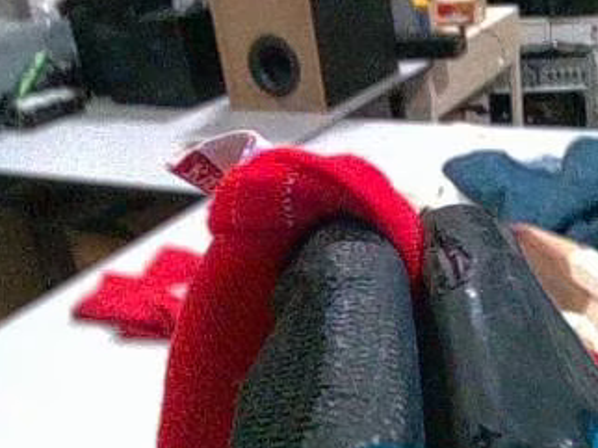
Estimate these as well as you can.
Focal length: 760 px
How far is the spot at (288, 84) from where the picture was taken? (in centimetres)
128.9 cm
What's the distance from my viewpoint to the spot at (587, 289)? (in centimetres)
47.6 cm
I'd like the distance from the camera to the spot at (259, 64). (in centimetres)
131.1 cm
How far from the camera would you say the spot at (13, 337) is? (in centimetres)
76.1 cm
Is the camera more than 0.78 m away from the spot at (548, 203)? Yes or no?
no
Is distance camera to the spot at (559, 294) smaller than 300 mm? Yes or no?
no
